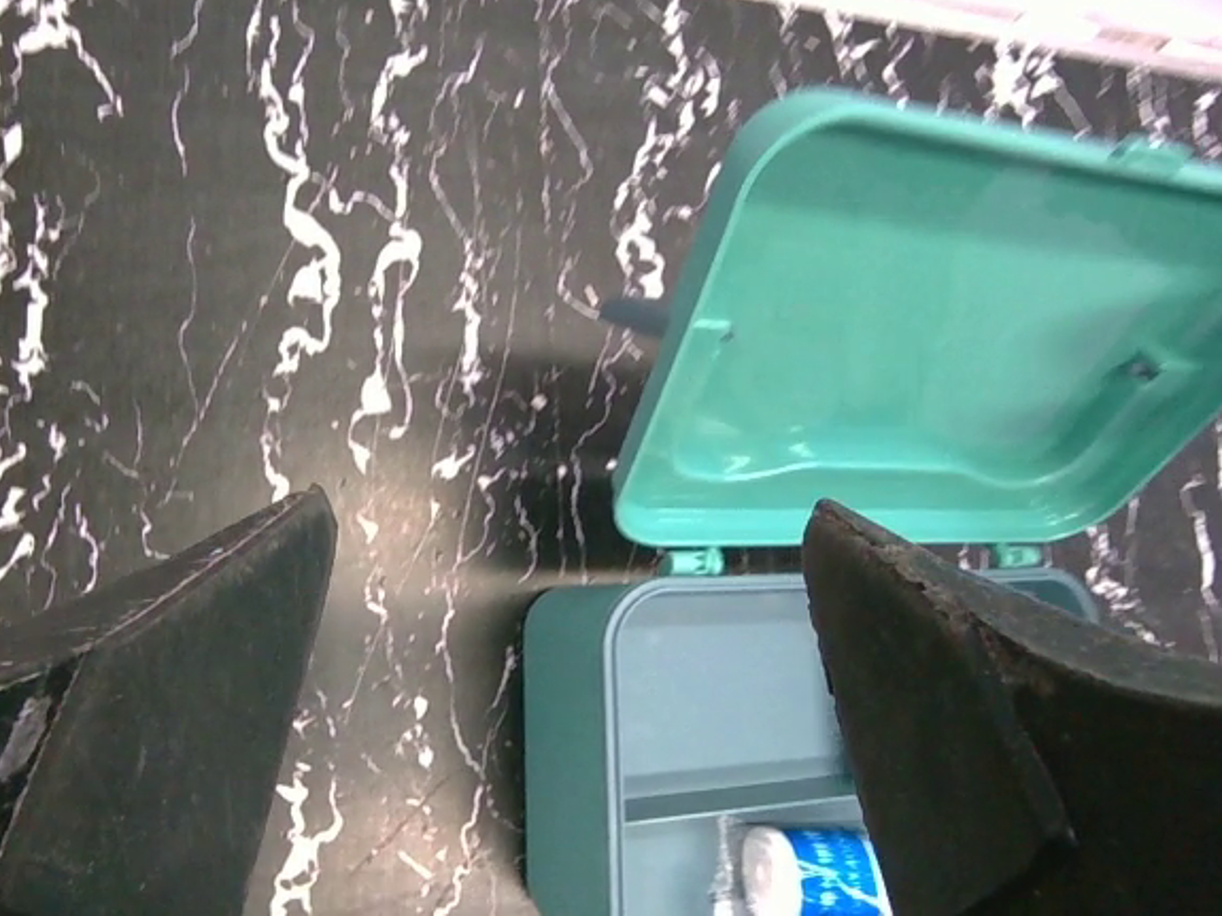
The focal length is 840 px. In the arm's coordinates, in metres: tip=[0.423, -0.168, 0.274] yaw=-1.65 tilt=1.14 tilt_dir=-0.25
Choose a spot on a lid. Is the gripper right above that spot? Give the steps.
Lid: at (955, 326)
Spot straight below the gripper: (385, 574)
Error right in the picture ≈ 0.155 m
Error up in the picture ≈ 0.074 m
Picture right, in the arm's axes = (cos(yaw), sin(yaw)) = (cos(-1.65), sin(-1.65)) = (-0.079, -0.997)
Picture up, in the arm's axes = (-sin(yaw), cos(yaw)) = (0.997, -0.079)
Move = error right × picture right + error up × picture up = 0.155 × (-0.079, -0.997) + 0.074 × (0.997, -0.079) = (0.062, -0.160) m
Goal = tip + move = (0.423, -0.168) + (0.062, -0.160) = (0.485, -0.328) m
Length of the move = √(0.062² + (-0.160)²) = 0.172 m
Lined up (within 0.02 m)? 0.172 ≥ 0.02, so no
